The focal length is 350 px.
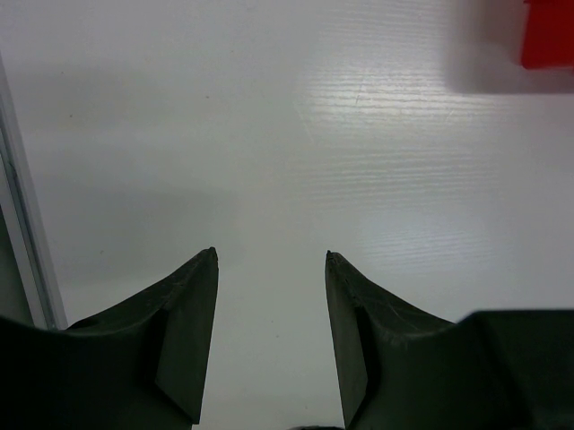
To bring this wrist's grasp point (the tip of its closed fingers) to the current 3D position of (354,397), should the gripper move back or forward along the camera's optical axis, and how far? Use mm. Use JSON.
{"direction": "back", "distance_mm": 58}

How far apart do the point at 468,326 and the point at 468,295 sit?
0.318m

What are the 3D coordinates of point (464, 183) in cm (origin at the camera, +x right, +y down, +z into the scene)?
(14.2, -2.6, 28.6)

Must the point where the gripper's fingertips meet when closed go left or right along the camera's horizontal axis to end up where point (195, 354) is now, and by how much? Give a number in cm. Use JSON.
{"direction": "left", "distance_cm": 2.3}

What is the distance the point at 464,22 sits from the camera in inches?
9.77

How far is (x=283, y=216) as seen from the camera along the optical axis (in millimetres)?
275

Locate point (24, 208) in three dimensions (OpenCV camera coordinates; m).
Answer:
(-0.191, -0.005, 0.250)

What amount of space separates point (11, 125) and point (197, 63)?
13.2 centimetres

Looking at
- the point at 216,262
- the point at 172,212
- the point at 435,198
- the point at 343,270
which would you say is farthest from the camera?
the point at 435,198

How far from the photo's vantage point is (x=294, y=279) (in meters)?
0.293

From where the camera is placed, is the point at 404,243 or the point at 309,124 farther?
the point at 404,243

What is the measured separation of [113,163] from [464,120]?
0.264m

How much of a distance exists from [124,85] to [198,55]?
0.054 m

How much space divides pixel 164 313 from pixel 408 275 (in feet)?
0.856

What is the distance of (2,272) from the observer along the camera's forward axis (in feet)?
0.859

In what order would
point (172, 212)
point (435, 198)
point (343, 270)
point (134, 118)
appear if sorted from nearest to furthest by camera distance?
point (343, 270) < point (134, 118) < point (172, 212) < point (435, 198)

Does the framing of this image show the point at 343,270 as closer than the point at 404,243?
Yes

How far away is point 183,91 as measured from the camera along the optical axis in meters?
0.239

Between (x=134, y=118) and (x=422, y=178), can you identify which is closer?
(x=134, y=118)

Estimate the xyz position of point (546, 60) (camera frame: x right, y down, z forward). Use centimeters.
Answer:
(17.3, -10.5, 23.5)

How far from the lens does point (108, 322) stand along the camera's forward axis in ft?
0.241

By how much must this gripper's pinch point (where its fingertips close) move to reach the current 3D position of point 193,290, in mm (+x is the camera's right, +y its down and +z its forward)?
(-23, 4, -43)

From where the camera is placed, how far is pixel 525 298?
329 millimetres

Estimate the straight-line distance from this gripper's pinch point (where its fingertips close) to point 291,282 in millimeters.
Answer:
149

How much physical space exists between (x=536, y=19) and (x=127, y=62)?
0.281 meters

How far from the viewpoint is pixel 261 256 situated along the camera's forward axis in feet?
0.927

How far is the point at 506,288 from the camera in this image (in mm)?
323
